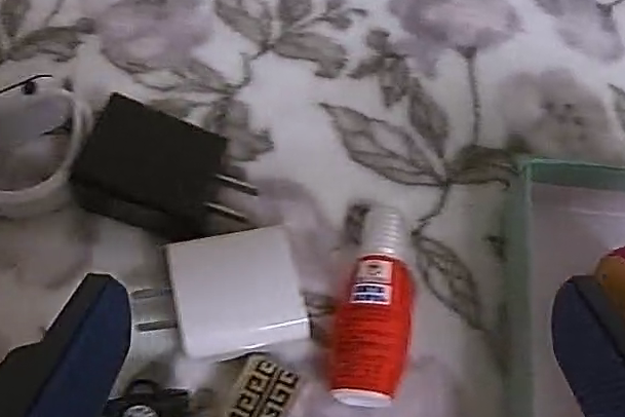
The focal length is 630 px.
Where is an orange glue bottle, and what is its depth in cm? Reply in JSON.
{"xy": [372, 325], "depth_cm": 20.8}
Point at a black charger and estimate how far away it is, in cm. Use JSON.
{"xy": [151, 176], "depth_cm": 22.0}
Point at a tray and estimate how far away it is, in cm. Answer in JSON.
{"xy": [520, 335], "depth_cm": 21.1}
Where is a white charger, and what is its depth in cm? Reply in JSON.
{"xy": [233, 294], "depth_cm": 20.1}
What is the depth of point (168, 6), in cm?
30.0
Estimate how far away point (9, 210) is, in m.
0.222
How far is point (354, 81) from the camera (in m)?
0.291
